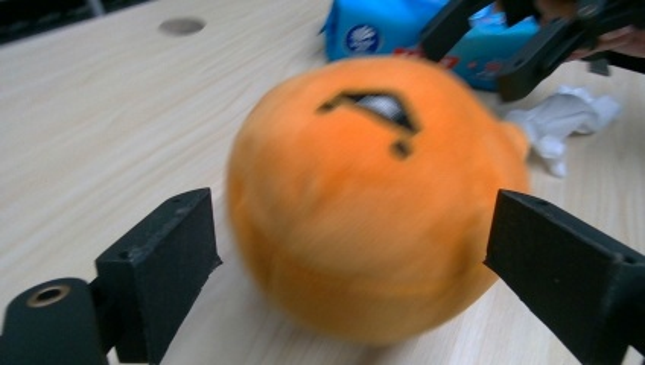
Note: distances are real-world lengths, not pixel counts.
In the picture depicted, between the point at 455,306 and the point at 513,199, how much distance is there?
53 millimetres

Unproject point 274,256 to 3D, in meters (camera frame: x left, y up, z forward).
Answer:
(0.016, -0.025, 0.111)

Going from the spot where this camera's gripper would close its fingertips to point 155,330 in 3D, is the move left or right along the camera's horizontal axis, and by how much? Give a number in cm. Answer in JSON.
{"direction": "left", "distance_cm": 4.3}

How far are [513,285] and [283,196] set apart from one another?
6.9 cm

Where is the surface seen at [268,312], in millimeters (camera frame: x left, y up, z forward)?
(27, -65, 164)

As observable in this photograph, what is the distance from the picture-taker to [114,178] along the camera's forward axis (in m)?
0.215

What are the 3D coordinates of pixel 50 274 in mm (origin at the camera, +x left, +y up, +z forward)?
(140, -47, 169)

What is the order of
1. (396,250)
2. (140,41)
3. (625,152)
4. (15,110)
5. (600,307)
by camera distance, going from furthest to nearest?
(140,41)
(625,152)
(15,110)
(396,250)
(600,307)

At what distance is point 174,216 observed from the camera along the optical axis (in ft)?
0.253

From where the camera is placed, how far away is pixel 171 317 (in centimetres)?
7.3

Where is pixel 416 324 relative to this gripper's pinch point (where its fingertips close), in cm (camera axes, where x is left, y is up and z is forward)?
(-2.4, -4.3, 0.4)

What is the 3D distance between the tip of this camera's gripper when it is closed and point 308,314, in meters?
0.042

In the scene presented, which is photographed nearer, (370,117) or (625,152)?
(370,117)

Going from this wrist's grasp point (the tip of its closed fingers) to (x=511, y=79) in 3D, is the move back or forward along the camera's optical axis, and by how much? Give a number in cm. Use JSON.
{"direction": "forward", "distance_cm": 5.6}

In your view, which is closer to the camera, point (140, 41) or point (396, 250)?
point (396, 250)

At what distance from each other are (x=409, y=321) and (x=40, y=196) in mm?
225

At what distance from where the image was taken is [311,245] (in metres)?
0.102

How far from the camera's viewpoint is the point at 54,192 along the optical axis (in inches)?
8.04

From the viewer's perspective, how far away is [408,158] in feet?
0.345

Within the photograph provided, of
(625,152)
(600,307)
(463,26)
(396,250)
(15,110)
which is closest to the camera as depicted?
(600,307)

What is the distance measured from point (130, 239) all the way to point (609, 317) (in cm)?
9.6

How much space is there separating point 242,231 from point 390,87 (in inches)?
2.92

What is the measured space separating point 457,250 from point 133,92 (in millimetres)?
291

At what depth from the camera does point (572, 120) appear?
26.2cm

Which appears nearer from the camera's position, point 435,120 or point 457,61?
point 435,120

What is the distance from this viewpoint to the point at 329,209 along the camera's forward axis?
0.327 ft

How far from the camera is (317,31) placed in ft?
1.289
